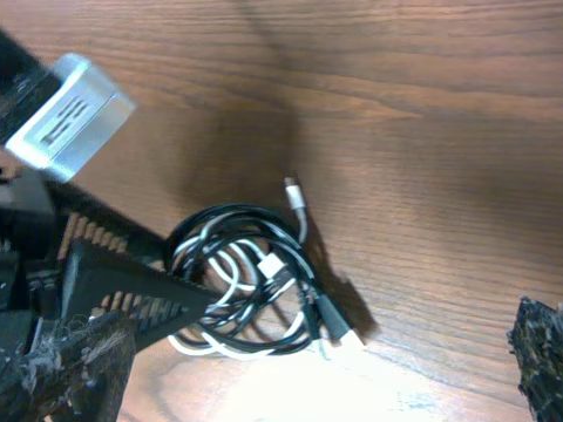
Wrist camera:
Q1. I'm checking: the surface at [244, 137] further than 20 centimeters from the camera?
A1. yes

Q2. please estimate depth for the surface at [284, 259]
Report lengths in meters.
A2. 0.251 meters

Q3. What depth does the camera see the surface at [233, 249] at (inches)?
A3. 11.2 inches

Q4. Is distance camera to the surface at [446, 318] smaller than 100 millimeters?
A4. no

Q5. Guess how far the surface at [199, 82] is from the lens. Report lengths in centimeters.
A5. 34.3 centimeters

